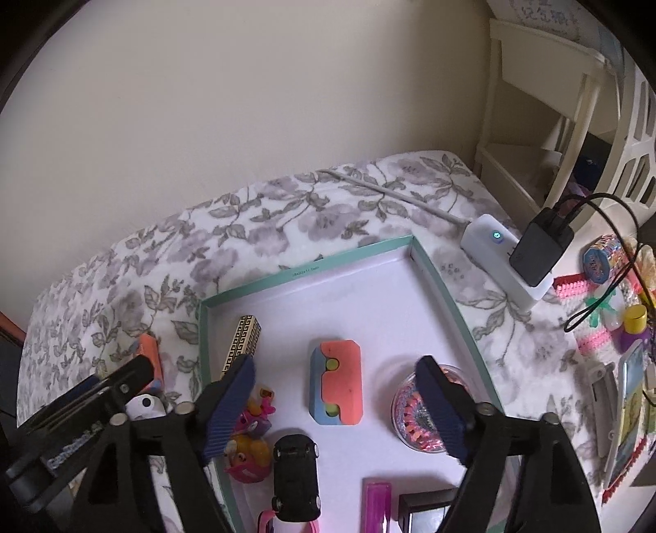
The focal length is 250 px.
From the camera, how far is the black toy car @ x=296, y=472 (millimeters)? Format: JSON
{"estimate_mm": 146}
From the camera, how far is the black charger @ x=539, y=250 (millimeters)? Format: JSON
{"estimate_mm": 162}
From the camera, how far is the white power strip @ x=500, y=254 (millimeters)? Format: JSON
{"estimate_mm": 217}
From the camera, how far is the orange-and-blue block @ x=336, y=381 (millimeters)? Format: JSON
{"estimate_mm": 185}
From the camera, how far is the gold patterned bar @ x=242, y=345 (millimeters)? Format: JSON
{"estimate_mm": 199}
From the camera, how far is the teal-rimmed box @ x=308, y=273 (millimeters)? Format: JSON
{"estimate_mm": 244}
